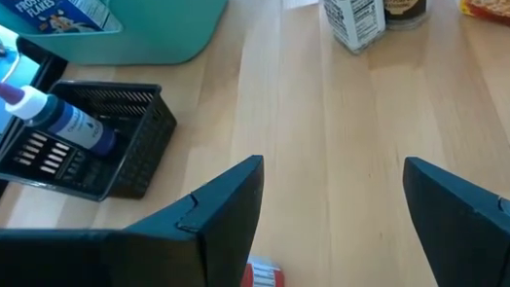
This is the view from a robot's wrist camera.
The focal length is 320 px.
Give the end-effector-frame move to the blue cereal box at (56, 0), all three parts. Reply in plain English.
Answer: It's 29.9 centimeters left, 5.7 centimeters up and 28.9 centimeters forward.
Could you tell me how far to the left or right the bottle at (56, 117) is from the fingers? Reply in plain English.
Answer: 24.0 centimeters left, approximately.
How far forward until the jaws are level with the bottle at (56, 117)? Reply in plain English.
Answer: 17.4 centimeters in the pointing direction.
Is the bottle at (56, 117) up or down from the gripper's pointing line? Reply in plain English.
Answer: In gripper coordinates, pointing straight at the bottle at (56, 117) requires the gripper to move down.
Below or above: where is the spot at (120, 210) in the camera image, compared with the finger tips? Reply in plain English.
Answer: The spot at (120, 210) appears below the finger tips in the camera image.
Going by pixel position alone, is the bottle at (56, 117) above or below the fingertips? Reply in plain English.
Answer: In the picture, the bottle at (56, 117) is above the fingertips.
